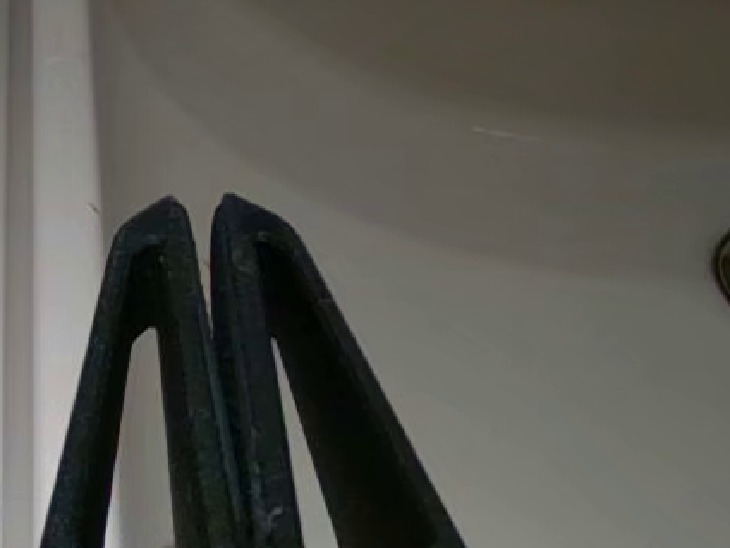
Prompt: How far is point (462, 50) from where the picture was taken?
Response: Roughly 472 mm.

Prompt: So how much further back is point (486, 504) than point (48, 330), then?
Response: Roughly 152 mm.

Prompt: i need the depth for point (600, 97)
Response: Roughly 498 mm.

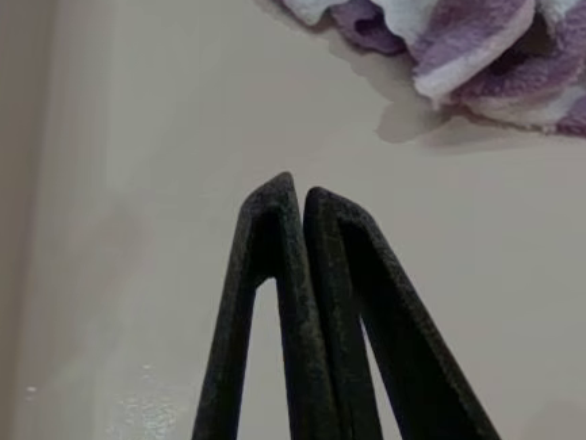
Prompt: How far is point (579, 150) from where the picture was taken?
Response: Roughly 274 mm.

Prompt: So how much further back is point (366, 188) than point (91, 402), then?
Response: Roughly 40 mm.

Prompt: i need the depth for point (360, 54)
Response: Roughly 302 mm.

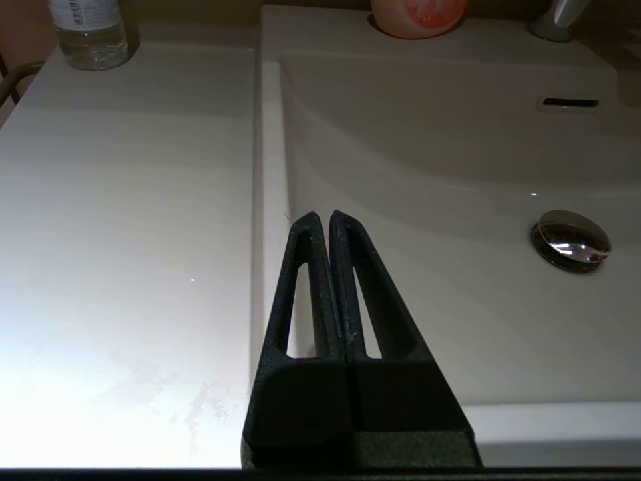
Prompt: How far is point (619, 59) from where the picture was taken?
Response: Roughly 452 mm.

Prompt: So how much further back is point (141, 182) than point (224, 336), then?
Response: Roughly 77 mm.

Prompt: i need the depth for point (92, 274)
Response: Roughly 278 mm.

